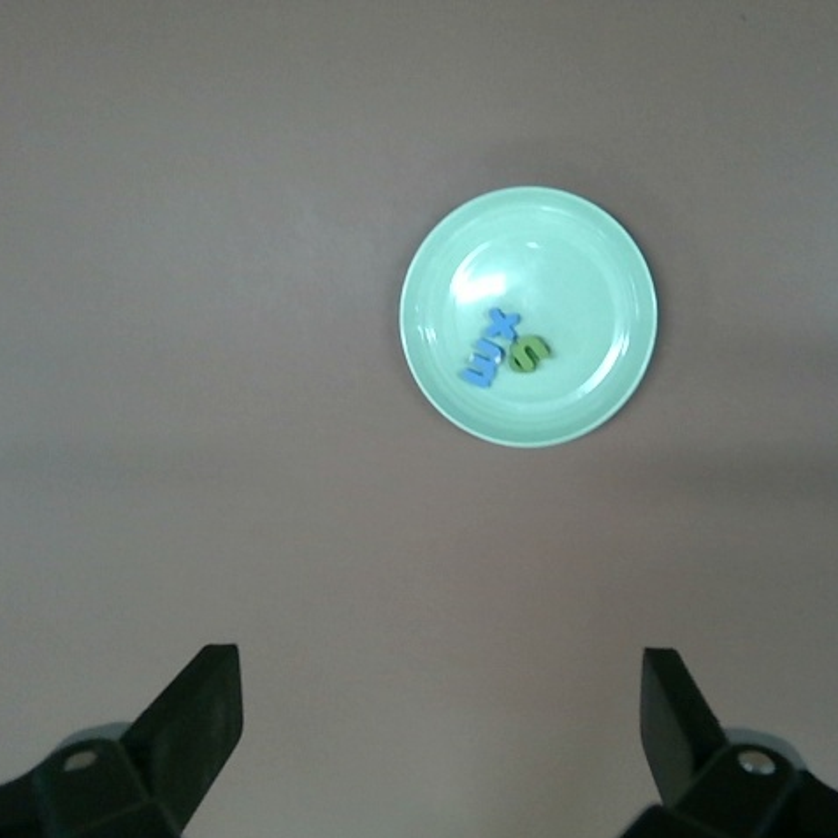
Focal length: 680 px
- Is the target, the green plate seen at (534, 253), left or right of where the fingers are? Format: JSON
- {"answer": "right"}
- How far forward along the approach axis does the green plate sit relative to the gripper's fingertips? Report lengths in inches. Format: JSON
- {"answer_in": 15.4}
